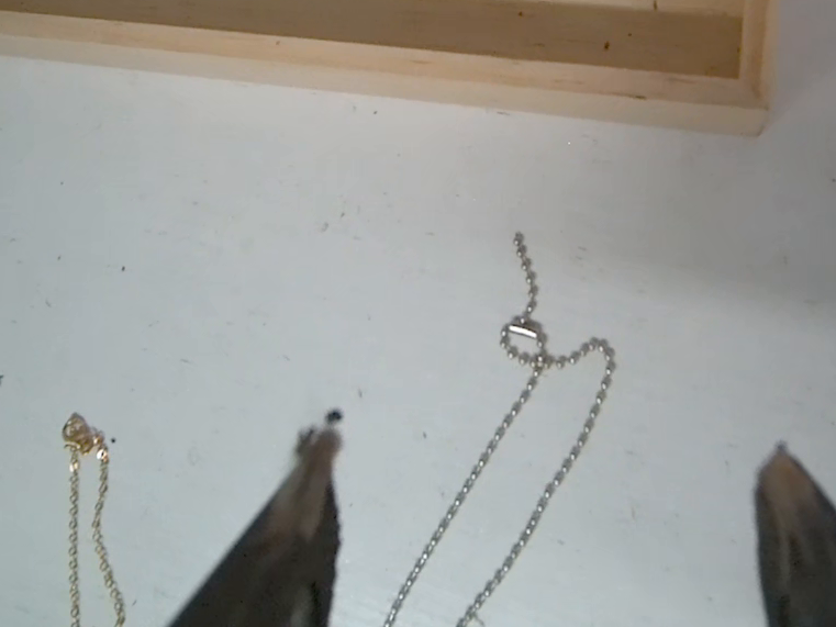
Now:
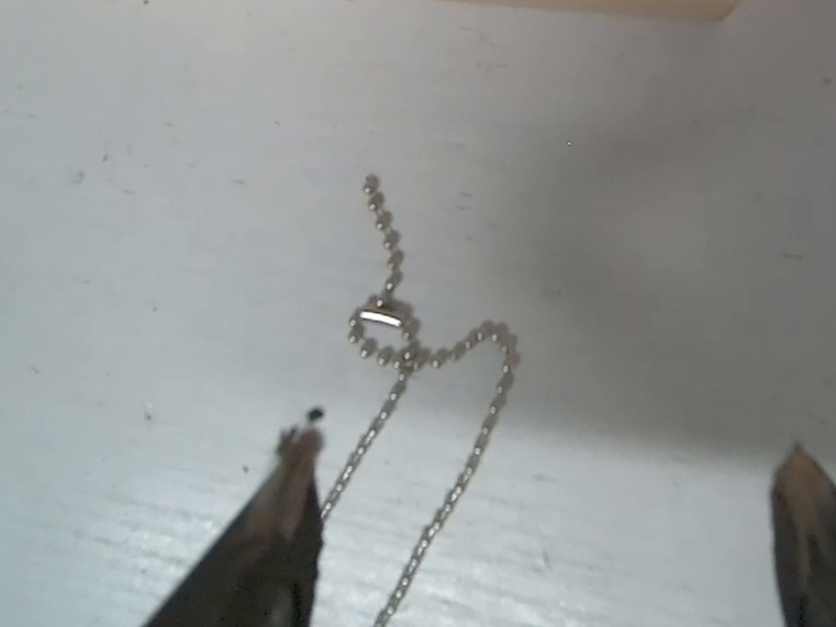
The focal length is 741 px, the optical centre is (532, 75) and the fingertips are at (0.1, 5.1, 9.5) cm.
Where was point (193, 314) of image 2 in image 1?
[393, 323]
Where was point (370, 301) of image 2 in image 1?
[514, 319]
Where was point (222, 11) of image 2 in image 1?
[423, 120]
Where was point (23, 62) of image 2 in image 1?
[292, 149]
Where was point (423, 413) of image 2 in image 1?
[549, 401]
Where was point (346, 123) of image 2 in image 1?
[503, 197]
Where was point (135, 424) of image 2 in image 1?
[349, 399]
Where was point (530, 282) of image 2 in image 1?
[625, 311]
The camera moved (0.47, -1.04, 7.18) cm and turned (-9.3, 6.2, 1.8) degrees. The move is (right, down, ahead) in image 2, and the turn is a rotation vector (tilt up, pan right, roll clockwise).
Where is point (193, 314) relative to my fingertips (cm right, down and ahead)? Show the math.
In image 1: (393, 323)
Lens distortion: small
Corrected for the turn = (393, 323) rotated by (9.3, -6.2, -1.8) degrees = (321, 205)
Shift in x = 321 - 193 = 128 px
Pixels from centre = 321 - 532 = -211 px
Depth = (focal length * move right - pixels from centre * move ahead) / shift = (741 * 0.47 - (-211) * 7.18) / 128 = (348.27 - (-1514.98)) / 128 = 1863.25 / 128 = 14.6 cm
Right of the camera ≈ -6.7 cm
Down from the camera ≈ 4.4 cm
Offset = (right, down, depth) - fingertips = (-6.7, 4.4, 14.6) - (0.1, 5.1, 9.5) = (-6.8, -0.7, 5.1) cm
Is that point where the fingertips would close? no
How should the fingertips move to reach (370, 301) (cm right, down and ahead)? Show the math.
In image 1: (514, 319)
Lens distortion: small
Corrected for the turn = (514, 319) rotated by (9.3, -6.2, -1.8) degrees = (441, 194)
Shift in y = 194 - 301 = -107 px
Pixels from centre = 194 - 75 = 119 px
Depth = (focal length * move down - pixels from centre * move ahead) / shift = (741 * (-1.04) - 119 * 7.18) / (-107) = (-770.64 - 854.42) / (-107) = -1625.06 / (-107) = 15.2 cm
Right of the camera ≈ -3.3 cm
Down from the camera ≈ 4.3 cm
Offset = (right, down, depth) - fingertips = (-3.3, 4.3, 15.2) - (0.1, 5.1, 9.5) = (-3.4, -0.8, 5.7) cm
Is that point where the fingertips would close? no
